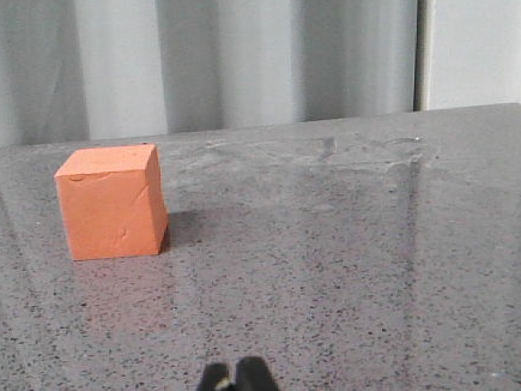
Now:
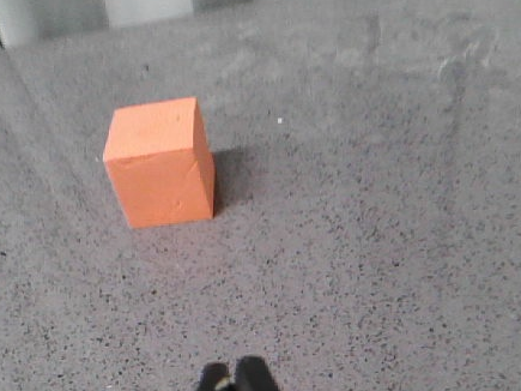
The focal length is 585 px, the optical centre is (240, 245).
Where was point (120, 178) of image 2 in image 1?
[68, 196]
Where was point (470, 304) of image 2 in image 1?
[410, 315]
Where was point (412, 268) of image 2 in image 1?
[354, 289]
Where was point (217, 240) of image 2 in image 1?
[159, 269]
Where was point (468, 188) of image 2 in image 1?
[411, 238]
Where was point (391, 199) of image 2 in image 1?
[336, 244]
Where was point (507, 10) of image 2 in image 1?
[446, 137]
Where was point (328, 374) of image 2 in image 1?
hidden
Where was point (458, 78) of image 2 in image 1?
[402, 173]
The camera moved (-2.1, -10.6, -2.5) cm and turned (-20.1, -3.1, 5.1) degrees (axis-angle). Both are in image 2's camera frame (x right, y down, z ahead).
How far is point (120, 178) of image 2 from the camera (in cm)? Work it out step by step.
Match in image 1: (68, 196)
Lens distortion: small
Corrected for the turn = (68, 196) rotated by (20.1, 3.1, -5.1) degrees = (74, -7)
Shift in y = -7 - 178 = -185 px
Pixels from centre = -7 - 245 = -252 px
Depth = (focal length * move down - pixels from centre * move ahead) / shift = (585 * (-10.6) - (-252) * (-2.5)) / (-185) = (-6201 - 630) / (-185) = -6831 / (-185) = 36.9 cm
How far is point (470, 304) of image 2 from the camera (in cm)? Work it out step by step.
Match in image 1: (410, 315)
Lens distortion: small
Corrected for the turn = (410, 315) rotated by (20.1, 3.1, -5.1) degrees = (446, 89)
Shift in y = 89 - 304 = -215 px
Pixels from centre = 89 - 245 = -156 px
Depth = (focal length * move down - pixels from centre * move ahead) / shift = (585 * (-10.6) - (-156) * (-2.5)) / (-215) = (-6201 - 390) / (-215) = -6591 / (-215) = 30.7 cm
